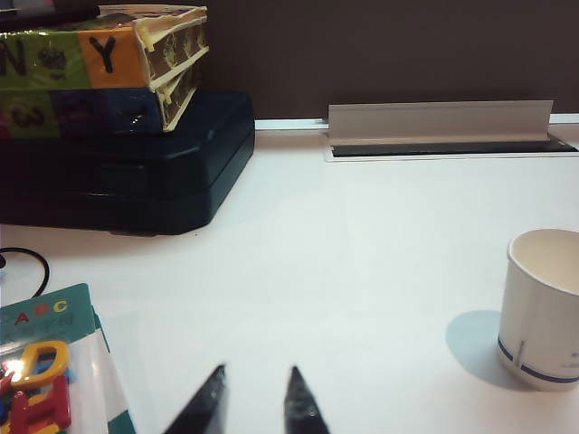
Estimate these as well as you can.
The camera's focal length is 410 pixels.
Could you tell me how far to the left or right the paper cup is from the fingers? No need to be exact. 15cm right
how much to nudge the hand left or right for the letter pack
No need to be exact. 14cm left
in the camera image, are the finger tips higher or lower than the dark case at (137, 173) lower
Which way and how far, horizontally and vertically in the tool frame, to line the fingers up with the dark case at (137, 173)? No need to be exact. 15cm left and 8cm down
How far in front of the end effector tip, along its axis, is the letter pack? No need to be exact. approximately 10cm
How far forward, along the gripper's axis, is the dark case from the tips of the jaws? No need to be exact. approximately 30cm
